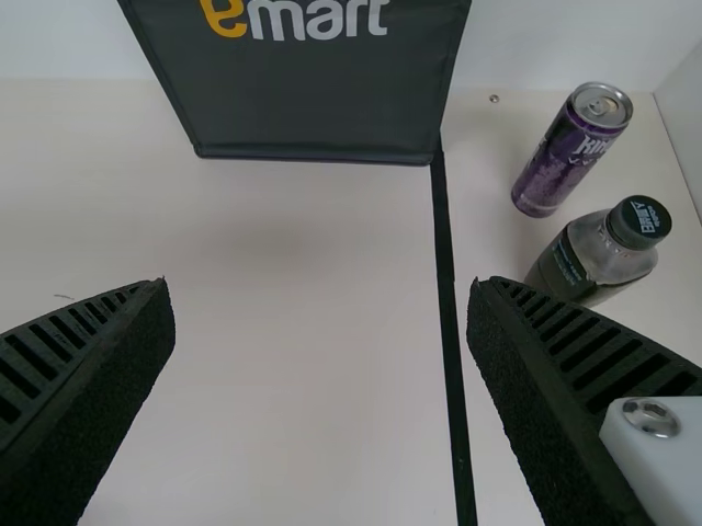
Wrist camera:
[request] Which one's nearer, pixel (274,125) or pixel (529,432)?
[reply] pixel (529,432)
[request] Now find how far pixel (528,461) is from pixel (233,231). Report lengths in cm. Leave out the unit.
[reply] 45.1
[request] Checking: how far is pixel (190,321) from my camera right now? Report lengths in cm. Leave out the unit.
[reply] 44.6
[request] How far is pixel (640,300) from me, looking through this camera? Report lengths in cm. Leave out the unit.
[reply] 46.4
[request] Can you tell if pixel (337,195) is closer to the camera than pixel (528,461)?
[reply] no
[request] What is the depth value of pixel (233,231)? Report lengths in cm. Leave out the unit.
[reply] 49.1
